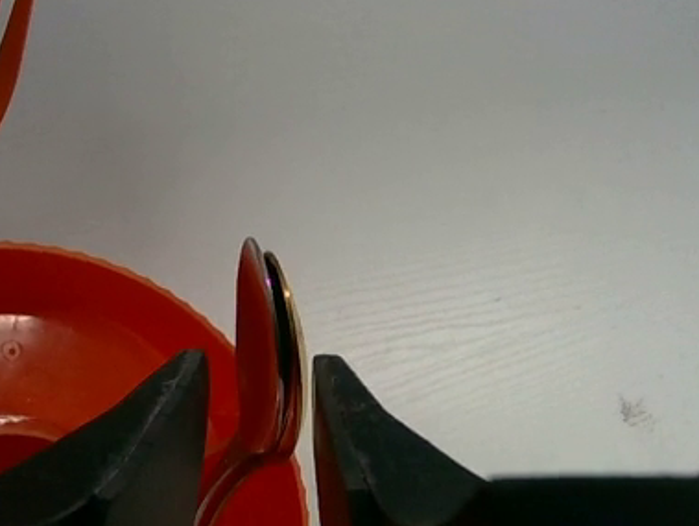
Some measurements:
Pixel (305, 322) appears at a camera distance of 292 millimetres.
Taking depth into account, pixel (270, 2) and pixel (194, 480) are 240 millimetres apart.
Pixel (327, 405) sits 110 millimetres from the camera.
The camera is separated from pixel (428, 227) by 325 millimetres.
